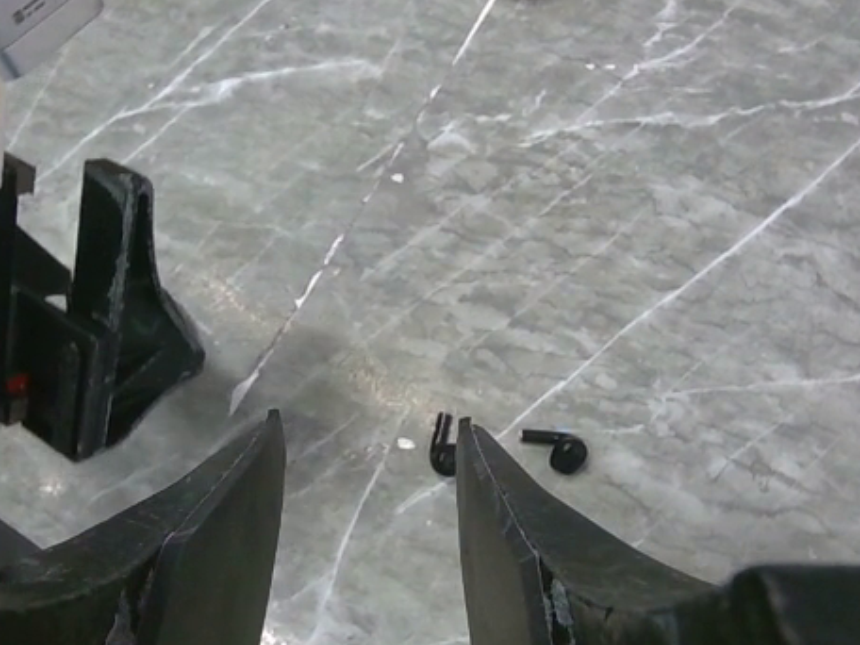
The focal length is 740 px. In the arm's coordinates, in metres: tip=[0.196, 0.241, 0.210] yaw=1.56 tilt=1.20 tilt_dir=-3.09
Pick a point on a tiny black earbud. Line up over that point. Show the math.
Tiny black earbud: pixel (570, 453)
Going straight down, the gripper lands at: (459, 527)
Offset right in the picture ≈ 0.052 m
Offset up in the picture ≈ 0.032 m
Picture right, in the arm's axes = (cos(yaw), sin(yaw)) = (cos(1.56), sin(1.56)) = (0.011, 1.000)
Picture up, in the arm's axes = (-sin(yaw), cos(yaw)) = (-1.000, 0.011)
Move = offset right * picture right + offset up * picture up = 0.052 * (0.011, 1.000) + 0.032 * (-1.000, 0.011) = (-0.031, 0.052) m
New position = tip + move = (0.196, 0.241) + (-0.031, 0.052) = (0.165, 0.293) m
Distance to move = sqrt((-0.031)^2 + 0.052^2) = 0.061 m
Lined up to begin with (within 0.02 m)? 0.061 >= 0.02, so no
